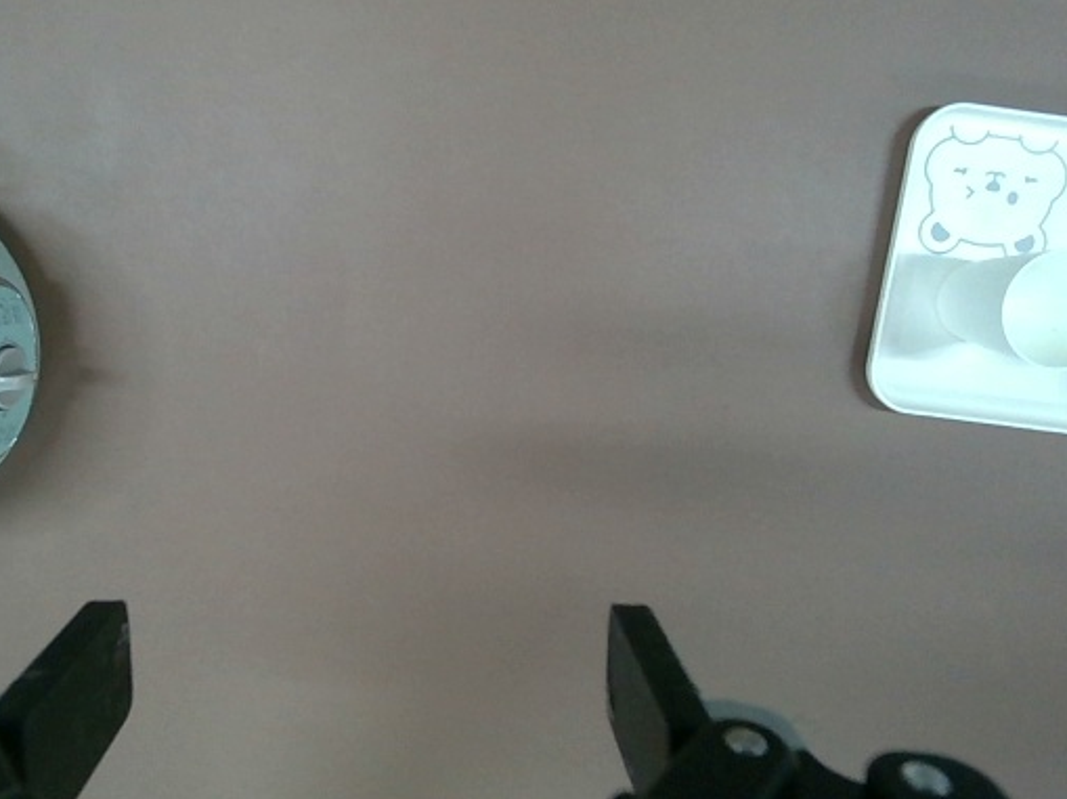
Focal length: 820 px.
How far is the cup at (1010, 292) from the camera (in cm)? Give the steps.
Real span ≈ 6.8 cm
Edge pixels: (1010, 258), (1010, 353)
Apparent span = 353 − 258 = 95 px
Distance = focal length × real span / apparent span = 820 × 6.8 / 95 = 58.7 cm
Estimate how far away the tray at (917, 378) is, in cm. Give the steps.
Real span ≈ 22.1 cm
Edge pixels: (971, 420), (1010, 110)
Apparent span = √((1010 − 971)² + (420 − 110)²) = 312 px
Distance = focal length × real span / apparent span = 820 × 22.1 / 312 = 58.1 cm
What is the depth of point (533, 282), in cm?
58.2
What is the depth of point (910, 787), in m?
0.095
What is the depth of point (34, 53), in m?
0.562
